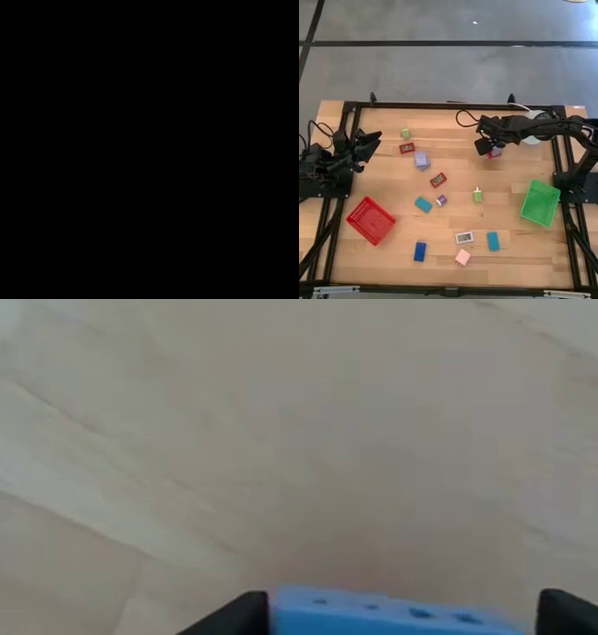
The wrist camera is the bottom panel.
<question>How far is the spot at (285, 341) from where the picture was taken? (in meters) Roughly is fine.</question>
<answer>0.15 meters</answer>
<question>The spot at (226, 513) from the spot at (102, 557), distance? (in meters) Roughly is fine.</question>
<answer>0.03 meters</answer>
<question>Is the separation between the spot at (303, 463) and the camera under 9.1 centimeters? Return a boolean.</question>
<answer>False</answer>
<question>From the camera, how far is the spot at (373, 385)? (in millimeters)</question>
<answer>148 millimeters</answer>
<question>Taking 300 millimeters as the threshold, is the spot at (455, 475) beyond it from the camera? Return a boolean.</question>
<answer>False</answer>
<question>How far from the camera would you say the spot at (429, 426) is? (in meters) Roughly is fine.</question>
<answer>0.15 meters</answer>
